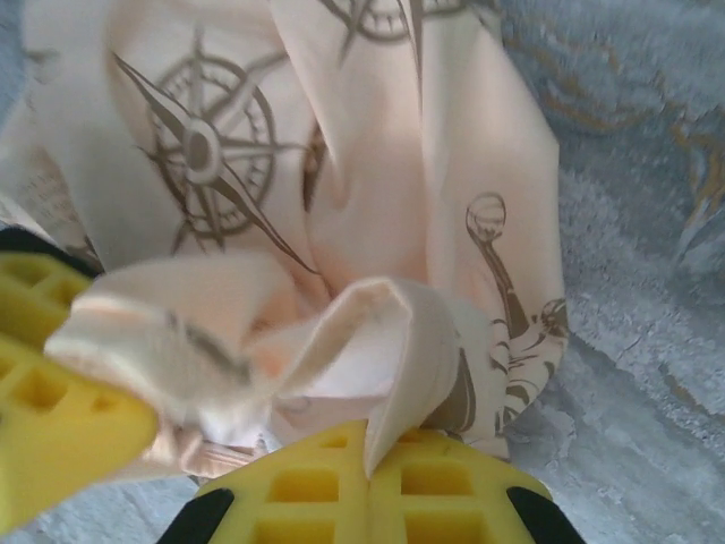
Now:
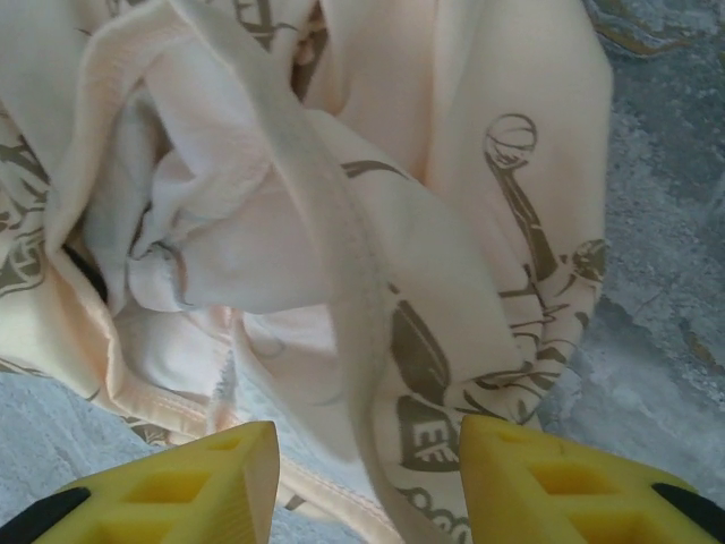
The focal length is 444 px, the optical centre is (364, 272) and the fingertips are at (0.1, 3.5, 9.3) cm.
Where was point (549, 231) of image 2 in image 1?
[521, 295]
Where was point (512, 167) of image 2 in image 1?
[490, 239]
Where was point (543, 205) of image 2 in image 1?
[514, 272]
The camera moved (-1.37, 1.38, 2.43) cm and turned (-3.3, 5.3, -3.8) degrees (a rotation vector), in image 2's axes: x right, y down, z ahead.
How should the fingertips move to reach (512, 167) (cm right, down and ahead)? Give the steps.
Match in image 1: (490, 239)
Lens distortion: small
Corrected for the turn = (490, 239) rotated by (3.3, -5.3, 3.8) degrees = (450, 221)
Parallax in x = 450 − 512 = -62 px
Pixels from centre = 450 − 364 = 86 px
Depth = (focal length × move right − pixels from centre × move ahead) ÷ parallax = (444 × (-1.37) − 86 × 2.43) ÷ (-62) = (-608.28 − 208.98) ÷ (-62) = -817.26 ÷ (-62) = 13.2 cm
Right of the camera = (x − centre x) × depth ÷ focal length = (512 − 364) × 13.2 ÷ 444 = 4.4 cm
Down from the camera = (y − centre y) × depth ÷ focal length = (167 − 272) × 13.2 ÷ 444 = -3.1 cm
From the fingertips = (right, down, depth) − fingertips = (4.4, -3.1, 13.2) − (0.1, 3.5, 9.3) = (4.3, -6.6, 3.9) cm
Between the fingers? no
